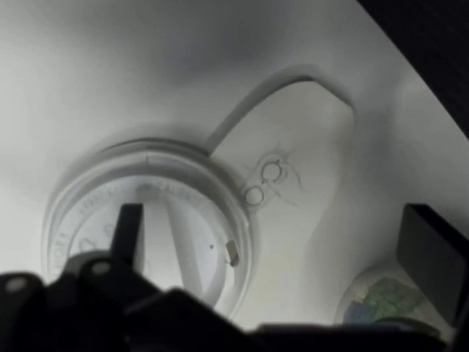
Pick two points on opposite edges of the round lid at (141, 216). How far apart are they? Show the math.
True size: about 8.9 cm
Edge pixels: (52, 198), (251, 239)
Size in pixels = sqrt((251 - 52)^2 + (239 - 198)^2) = 203 px
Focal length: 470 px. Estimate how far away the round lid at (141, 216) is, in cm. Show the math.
Depth = focal length * true size / size in pixels = 470 * 8.9 / 203 = 20.6 cm
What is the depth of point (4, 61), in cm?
18.3
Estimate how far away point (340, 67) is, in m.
0.20
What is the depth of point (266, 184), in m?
0.21
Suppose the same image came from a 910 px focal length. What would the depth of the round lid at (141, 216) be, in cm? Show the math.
Depth = focal length * true size / size in pixels = 910 * 8.9 / 203 = 39.9 cm
